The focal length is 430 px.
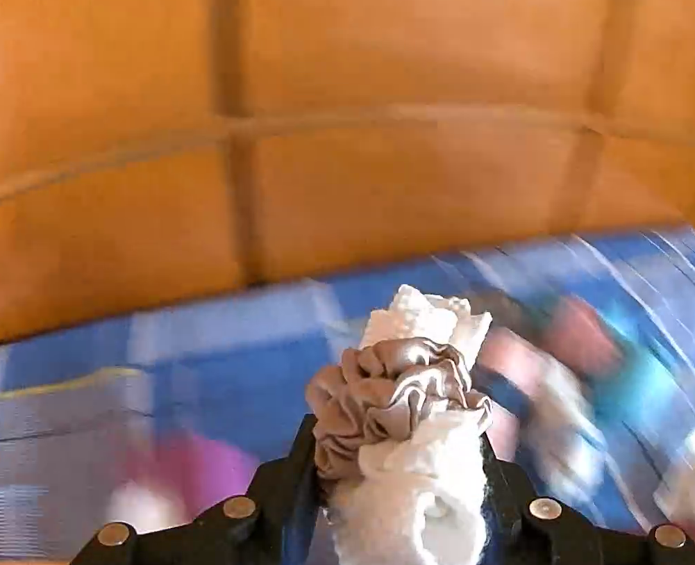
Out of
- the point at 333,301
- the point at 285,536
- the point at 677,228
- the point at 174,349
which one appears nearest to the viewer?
the point at 285,536

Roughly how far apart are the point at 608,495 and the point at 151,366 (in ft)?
1.257

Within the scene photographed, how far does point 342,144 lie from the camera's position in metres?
0.353

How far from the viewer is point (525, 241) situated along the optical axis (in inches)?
19.30

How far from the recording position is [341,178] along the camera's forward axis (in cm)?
37.4

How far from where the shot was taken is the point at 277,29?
0.886 feet

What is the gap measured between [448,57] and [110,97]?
271mm

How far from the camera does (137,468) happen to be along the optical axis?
262mm

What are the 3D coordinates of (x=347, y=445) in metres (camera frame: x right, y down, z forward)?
(0.000, 0.037, 0.093)

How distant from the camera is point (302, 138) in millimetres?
338

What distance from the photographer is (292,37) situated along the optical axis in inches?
10.94

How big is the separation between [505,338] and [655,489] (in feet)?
0.611

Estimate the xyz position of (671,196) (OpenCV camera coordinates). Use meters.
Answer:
(0.506, -0.149, 0.524)

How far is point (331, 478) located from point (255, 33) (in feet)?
0.964

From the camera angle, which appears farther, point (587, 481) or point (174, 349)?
point (174, 349)

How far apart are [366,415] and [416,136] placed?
0.320 meters

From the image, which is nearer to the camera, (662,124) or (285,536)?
(285,536)

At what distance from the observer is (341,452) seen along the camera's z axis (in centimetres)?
9.3

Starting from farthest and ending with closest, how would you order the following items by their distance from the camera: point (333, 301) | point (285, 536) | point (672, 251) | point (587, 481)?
point (672, 251) → point (333, 301) → point (587, 481) → point (285, 536)

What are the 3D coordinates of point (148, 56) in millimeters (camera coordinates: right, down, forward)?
(-146, -163, 252)

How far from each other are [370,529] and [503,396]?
23.3 cm

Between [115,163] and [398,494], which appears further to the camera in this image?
[115,163]

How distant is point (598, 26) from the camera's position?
31.5 centimetres
